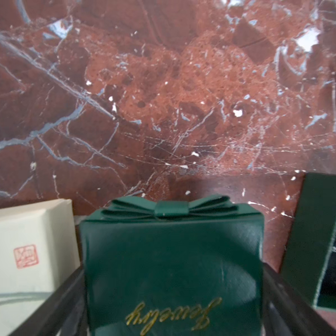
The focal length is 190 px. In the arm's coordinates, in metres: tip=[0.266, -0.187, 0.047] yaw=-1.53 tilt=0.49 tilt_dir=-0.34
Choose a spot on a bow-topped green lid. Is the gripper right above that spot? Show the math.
Bow-topped green lid: at (172, 247)
Where the gripper would land: (178, 274)
Gap right in the image ≈ -0.005 m
Gap up in the image ≈ 0.019 m
Image right, in the arm's axes = (cos(yaw), sin(yaw)) = (cos(-1.53), sin(-1.53)) = (0.041, -0.999)
Image up, in the arm's axes = (-sin(yaw), cos(yaw)) = (0.999, 0.041)
Move = gap right × image right + gap up × image up = -0.005 × (0.041, -0.999) + 0.019 × (0.999, 0.041) = (0.019, 0.006) m
Goal = tip + move = (0.266, -0.187) + (0.019, 0.006) = (0.285, -0.181) m
Distance to move = √(0.019² + 0.006²) = 0.01992 m
Lined up (within 0.02 m)? 0.01992 < 0.02, so yes
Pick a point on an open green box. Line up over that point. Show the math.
Open green box: at (315, 232)
Where the gripper would land: (178, 274)
Gap right in the image ≈ 0.102 m
Gap up in the image ≈ 0.006 m
Image right, in the arm's axes = (cos(yaw), sin(yaw)) = (cos(-1.53), sin(-1.53)) = (0.041, -0.999)
Image up, in the arm's axes = (-sin(yaw), cos(yaw)) = (0.999, 0.041)
Move = gap right × image right + gap up × image up = 0.102 × (0.041, -0.999) + 0.006 × (0.999, 0.041) = (0.010, -0.102) m
Goal = tip + move = (0.266, -0.187) + (0.010, -0.102) = (0.276, -0.289) m
Distance to move = √(0.010² + (-0.102)²) = 0.102 m
Lined up before moving (within 0.02 m)? 0.102 ≥ 0.02, so no
